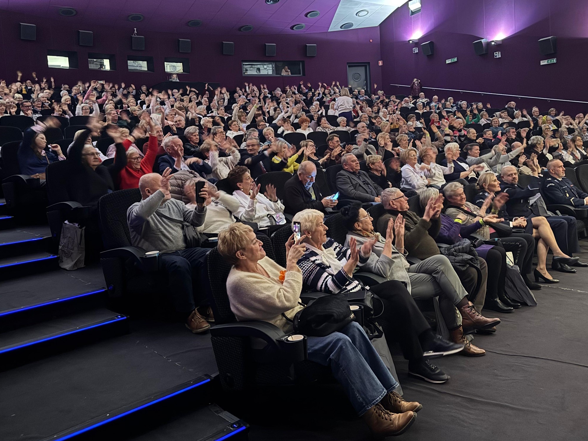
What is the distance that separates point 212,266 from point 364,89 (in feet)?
45.9

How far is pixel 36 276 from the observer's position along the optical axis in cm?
278

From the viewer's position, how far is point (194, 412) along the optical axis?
191 cm

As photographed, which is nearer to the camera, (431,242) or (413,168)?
(431,242)

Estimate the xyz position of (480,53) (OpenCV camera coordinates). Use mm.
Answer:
(4224, -3763, 11426)

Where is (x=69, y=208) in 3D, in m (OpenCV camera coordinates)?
(-1.26, -0.06, 2.86)

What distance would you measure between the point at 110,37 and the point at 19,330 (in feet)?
36.3

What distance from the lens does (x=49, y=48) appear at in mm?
10871

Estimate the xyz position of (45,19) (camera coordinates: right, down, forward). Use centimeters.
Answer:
(-525, -426, 1084)

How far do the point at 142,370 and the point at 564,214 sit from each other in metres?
3.87

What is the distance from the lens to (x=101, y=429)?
1664 mm

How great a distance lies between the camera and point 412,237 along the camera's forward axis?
287 cm

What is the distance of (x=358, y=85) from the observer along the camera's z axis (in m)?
15.1

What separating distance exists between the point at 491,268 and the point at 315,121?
14.4 feet

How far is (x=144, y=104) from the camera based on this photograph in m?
8.40

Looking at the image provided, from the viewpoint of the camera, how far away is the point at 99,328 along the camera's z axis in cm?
228

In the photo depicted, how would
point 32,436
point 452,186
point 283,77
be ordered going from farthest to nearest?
point 283,77 > point 452,186 > point 32,436

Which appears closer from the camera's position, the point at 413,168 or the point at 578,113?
the point at 413,168

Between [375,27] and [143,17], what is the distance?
6919 mm

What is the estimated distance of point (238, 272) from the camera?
6.05 feet

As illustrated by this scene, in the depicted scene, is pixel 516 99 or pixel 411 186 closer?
pixel 411 186

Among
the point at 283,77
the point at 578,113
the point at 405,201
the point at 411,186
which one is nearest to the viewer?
the point at 405,201

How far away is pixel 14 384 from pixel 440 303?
77.3 inches
